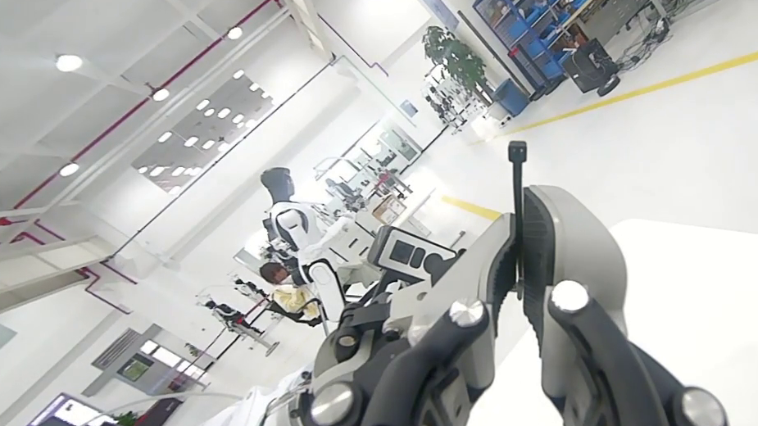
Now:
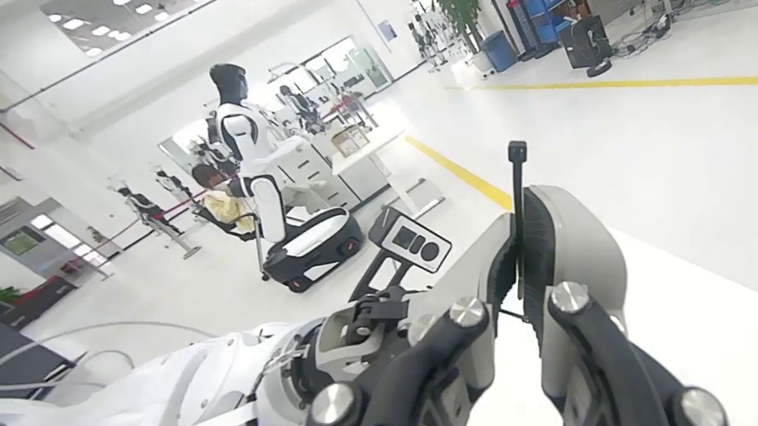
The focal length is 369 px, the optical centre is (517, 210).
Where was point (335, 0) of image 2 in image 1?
[360, 94]
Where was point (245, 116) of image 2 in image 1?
[295, 210]
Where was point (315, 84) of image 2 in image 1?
[355, 172]
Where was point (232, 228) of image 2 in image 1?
[300, 317]
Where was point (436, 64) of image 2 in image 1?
[457, 125]
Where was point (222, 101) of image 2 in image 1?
[274, 201]
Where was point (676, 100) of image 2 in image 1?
[693, 93]
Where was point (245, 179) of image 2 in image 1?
[303, 267]
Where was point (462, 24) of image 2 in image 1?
[472, 83]
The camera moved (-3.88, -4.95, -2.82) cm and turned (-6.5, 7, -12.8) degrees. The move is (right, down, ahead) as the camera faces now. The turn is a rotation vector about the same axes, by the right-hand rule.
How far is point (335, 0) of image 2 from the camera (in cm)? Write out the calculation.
Match in image 1: (360, 94)
Lens distortion: small
With the camera's turn undone = (360, 94) rotated by (6.5, -7, 12.8) degrees = (333, -4)
Shift in y = -4 - 0 = -4 px, too small to triangulate
Depth ~ 651.2 cm
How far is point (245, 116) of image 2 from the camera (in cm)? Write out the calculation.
Match in image 1: (295, 210)
Lens distortion: small
With the camera's turn undone = (295, 210) rotated by (6.5, -7, 12.8) degrees = (236, 107)
Shift in x = 236 - 245 = -9 px, too small to triangulate
Depth ~ 238.6 cm
